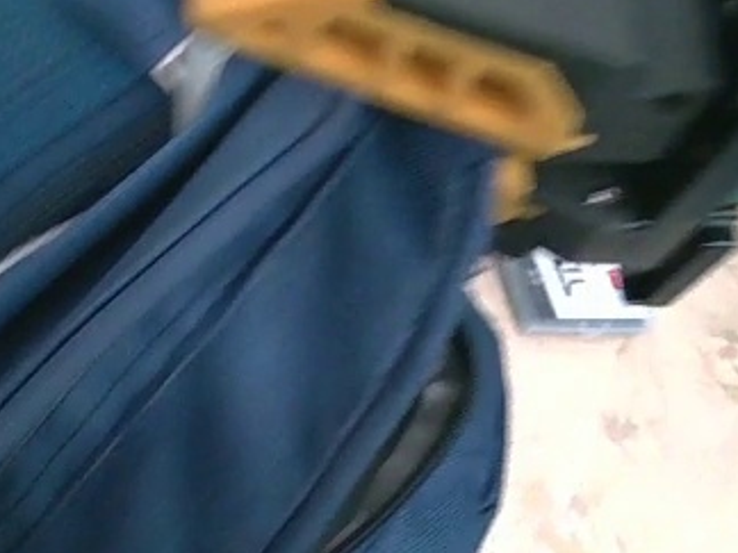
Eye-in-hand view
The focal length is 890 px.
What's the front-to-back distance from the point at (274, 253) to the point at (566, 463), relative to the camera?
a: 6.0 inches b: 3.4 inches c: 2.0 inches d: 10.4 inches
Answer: d: 10.4 inches
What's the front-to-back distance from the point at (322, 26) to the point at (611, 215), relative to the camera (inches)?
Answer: 1.0 inches
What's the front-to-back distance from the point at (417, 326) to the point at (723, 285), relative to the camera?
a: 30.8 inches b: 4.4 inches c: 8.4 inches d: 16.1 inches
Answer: d: 16.1 inches
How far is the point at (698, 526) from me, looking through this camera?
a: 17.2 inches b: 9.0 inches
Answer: a: 17.2 inches
